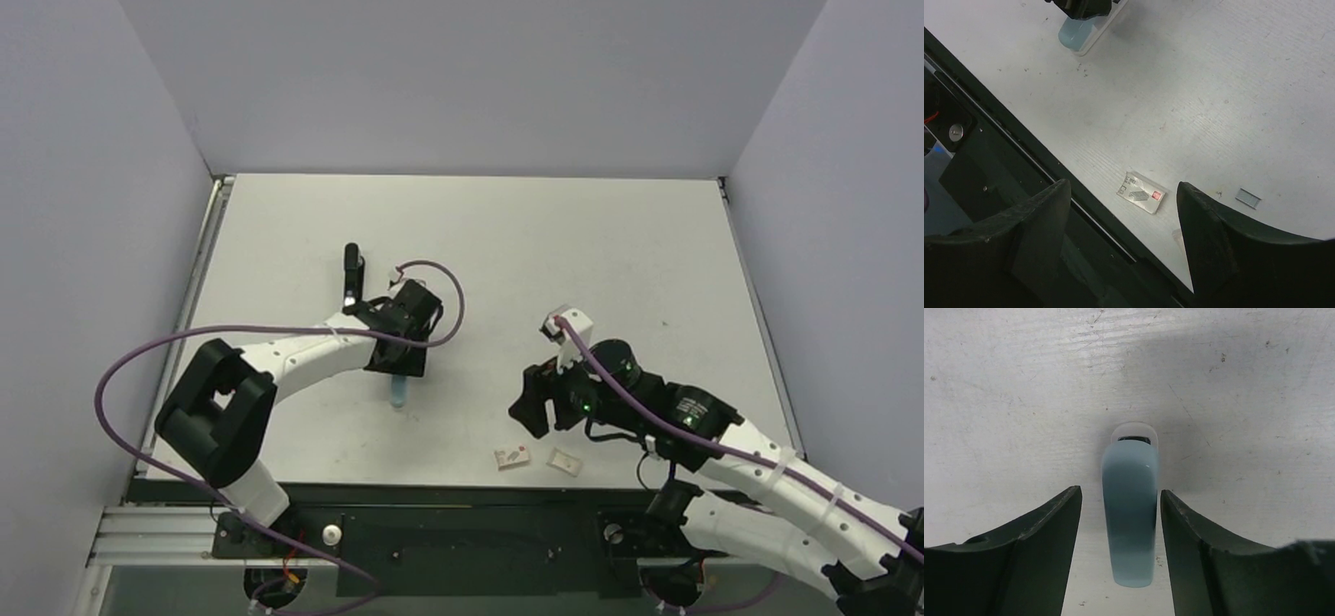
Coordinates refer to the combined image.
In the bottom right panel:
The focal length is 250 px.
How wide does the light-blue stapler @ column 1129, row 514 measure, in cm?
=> Looks like 2.7cm.
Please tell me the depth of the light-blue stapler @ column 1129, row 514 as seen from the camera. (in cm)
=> I'd say 13.1cm.
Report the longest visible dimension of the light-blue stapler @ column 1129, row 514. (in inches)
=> Probably 4.2in.
